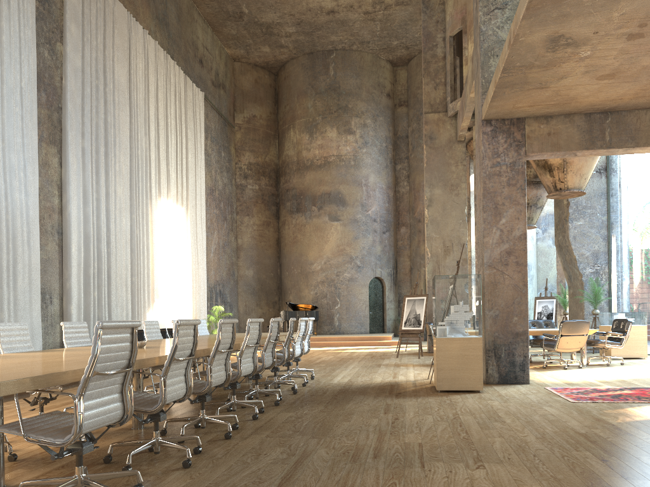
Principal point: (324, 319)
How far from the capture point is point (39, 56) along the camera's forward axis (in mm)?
10633

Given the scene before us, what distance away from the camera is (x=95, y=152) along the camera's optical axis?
12.3m

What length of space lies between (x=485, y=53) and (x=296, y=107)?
15.6m

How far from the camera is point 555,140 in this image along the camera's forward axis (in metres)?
7.97

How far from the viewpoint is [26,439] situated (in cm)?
282

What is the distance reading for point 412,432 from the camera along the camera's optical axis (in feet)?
16.0

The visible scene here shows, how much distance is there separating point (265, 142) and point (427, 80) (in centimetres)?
992

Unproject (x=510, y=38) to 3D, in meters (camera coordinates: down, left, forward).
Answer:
(-2.94, -1.95, 5.85)

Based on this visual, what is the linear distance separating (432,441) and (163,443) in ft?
6.88

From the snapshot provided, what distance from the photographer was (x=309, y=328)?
9268 millimetres

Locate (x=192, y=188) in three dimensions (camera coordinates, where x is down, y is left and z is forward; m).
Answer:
(-4.17, 4.21, 17.76)

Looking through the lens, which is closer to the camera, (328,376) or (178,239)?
(328,376)

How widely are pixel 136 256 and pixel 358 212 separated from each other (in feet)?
34.2

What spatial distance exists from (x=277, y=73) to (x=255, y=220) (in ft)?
21.4

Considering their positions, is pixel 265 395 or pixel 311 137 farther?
pixel 311 137

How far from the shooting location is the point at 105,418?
3081 millimetres

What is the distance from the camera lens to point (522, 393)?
23.4 ft

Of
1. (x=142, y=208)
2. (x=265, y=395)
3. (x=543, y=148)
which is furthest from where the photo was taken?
(x=142, y=208)

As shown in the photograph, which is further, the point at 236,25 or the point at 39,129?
the point at 236,25

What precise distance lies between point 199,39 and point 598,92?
51.4 ft

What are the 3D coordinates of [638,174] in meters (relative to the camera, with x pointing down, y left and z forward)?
(-4.41, -9.60, 17.06)

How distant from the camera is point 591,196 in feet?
45.9

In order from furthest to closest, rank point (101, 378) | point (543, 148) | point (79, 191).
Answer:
point (79, 191) → point (543, 148) → point (101, 378)
